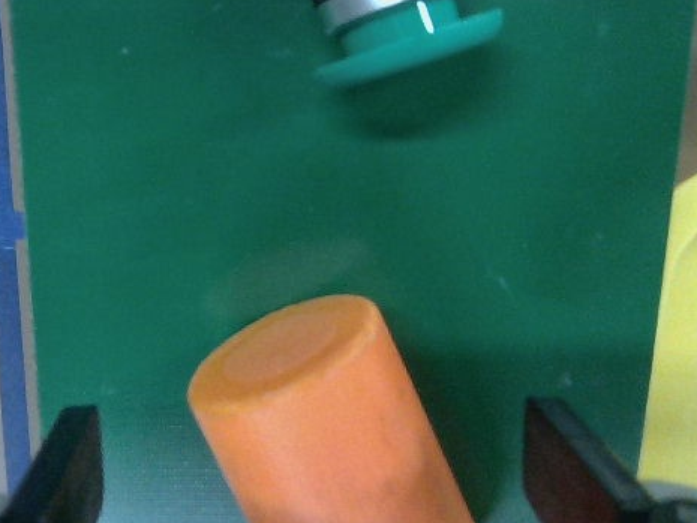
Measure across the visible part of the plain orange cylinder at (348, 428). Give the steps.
Real size ≈ 4.3 cm
Edges: (228, 482), (419, 398)
Apparent size = √((419 − 228)² + (482 − 398)²) = 209 px
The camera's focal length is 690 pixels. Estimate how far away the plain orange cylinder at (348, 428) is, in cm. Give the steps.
Distance from the camera = focal length × real size ÷ apparent size = 690 × 4.3 ÷ 209 = 14.2 cm
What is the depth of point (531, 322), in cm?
16.2
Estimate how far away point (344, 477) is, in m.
0.132
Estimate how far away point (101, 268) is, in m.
0.168
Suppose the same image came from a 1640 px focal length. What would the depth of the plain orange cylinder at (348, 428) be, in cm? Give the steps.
Distance from the camera = focal length × real size ÷ apparent size = 1640 × 4.3 ÷ 209 = 33.7 cm
